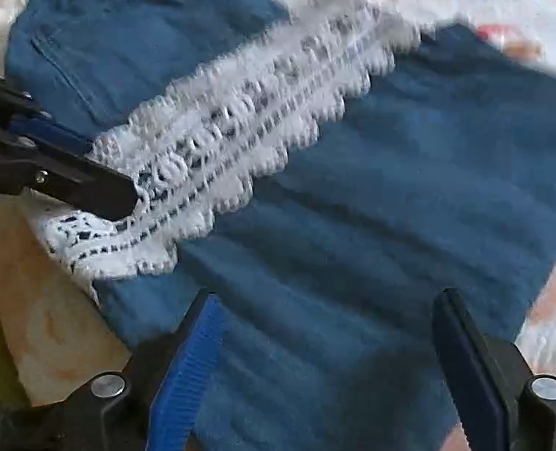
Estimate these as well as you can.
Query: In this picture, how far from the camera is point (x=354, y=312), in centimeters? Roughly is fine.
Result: Its depth is about 14 cm.
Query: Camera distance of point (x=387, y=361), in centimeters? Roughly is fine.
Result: Its depth is about 12 cm.
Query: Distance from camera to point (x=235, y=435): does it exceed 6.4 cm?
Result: yes
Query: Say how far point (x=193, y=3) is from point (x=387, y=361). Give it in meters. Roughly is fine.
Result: 0.24 m or so.
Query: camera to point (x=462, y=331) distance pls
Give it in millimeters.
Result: Around 95 mm.
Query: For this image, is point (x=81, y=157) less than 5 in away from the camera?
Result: no
